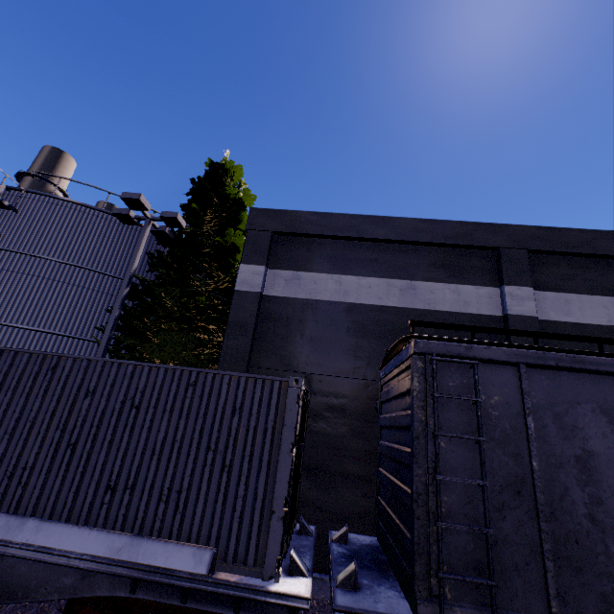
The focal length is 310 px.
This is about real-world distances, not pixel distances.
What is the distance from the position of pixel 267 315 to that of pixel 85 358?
18.9ft

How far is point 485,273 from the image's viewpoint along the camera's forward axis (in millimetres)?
10633

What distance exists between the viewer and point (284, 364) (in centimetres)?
984

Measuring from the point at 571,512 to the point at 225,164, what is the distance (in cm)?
1771

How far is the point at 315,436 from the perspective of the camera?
9023mm

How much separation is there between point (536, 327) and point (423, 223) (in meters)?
5.00

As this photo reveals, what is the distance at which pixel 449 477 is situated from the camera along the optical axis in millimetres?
3893

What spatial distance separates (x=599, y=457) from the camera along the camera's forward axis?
406 centimetres

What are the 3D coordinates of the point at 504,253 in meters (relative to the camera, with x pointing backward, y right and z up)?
(-10.64, 6.83, 1.85)

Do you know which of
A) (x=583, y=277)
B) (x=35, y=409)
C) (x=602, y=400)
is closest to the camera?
(x=602, y=400)

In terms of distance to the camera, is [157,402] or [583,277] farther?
[583,277]

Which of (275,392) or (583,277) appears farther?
(583,277)

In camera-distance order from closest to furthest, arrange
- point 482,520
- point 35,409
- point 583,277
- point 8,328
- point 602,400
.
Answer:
point 482,520 < point 602,400 < point 35,409 < point 583,277 < point 8,328

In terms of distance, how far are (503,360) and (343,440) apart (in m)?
5.72

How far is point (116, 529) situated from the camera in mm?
4375

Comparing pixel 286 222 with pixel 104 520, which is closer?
pixel 104 520

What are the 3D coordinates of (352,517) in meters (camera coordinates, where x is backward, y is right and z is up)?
(-8.26, 1.23, -5.66)

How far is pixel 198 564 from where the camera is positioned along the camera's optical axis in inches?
159

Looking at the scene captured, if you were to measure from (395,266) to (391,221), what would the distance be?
1750 millimetres

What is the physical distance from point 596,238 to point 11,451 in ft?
54.1

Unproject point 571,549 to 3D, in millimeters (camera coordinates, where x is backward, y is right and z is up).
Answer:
(-3730, 3212, -2944)

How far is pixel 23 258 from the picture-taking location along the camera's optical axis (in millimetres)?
13109

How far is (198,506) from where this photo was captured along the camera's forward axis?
174 inches
